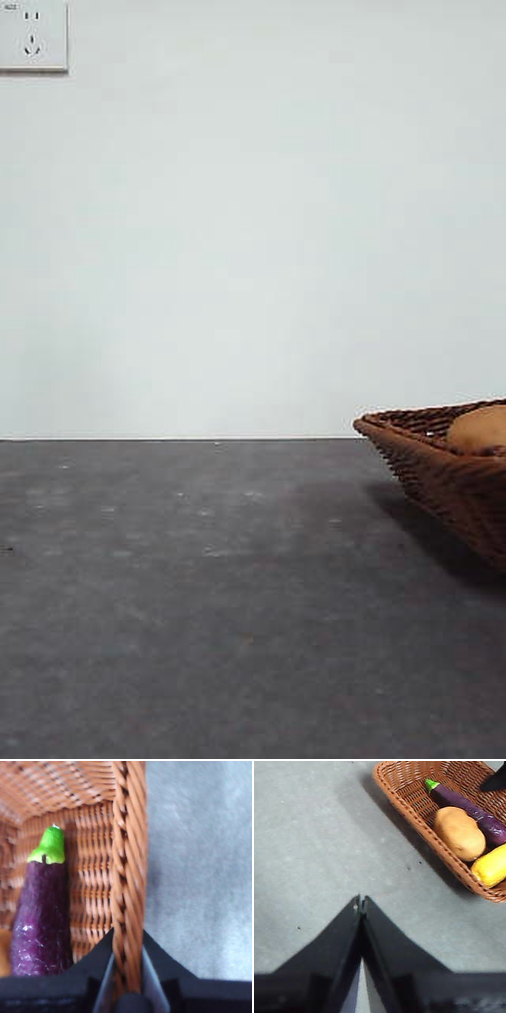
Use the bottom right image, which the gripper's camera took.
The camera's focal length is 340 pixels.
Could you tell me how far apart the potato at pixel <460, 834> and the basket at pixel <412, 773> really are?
About 16.2 cm
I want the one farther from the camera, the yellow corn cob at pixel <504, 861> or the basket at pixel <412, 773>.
The basket
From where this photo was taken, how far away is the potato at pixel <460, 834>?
About 50.7 cm
